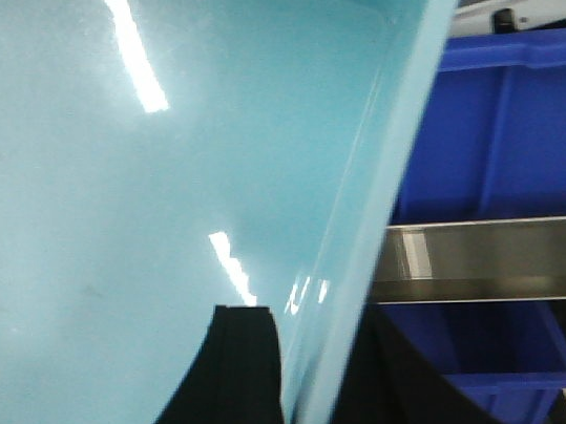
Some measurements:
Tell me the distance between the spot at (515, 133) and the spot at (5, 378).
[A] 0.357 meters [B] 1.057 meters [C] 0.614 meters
[A] 0.357 meters
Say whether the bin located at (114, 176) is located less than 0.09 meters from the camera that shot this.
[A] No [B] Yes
[A] No
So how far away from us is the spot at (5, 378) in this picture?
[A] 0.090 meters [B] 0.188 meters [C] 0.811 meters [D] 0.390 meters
[B] 0.188 meters
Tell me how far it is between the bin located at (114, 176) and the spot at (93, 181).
0.008 meters.
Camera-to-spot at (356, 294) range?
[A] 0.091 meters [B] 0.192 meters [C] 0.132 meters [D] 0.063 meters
[A] 0.091 meters
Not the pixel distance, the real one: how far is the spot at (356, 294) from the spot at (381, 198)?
0.019 meters.
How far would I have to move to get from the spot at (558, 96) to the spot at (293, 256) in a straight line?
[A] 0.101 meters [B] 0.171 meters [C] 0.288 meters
[C] 0.288 meters
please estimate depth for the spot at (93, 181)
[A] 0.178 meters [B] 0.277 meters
[A] 0.178 meters
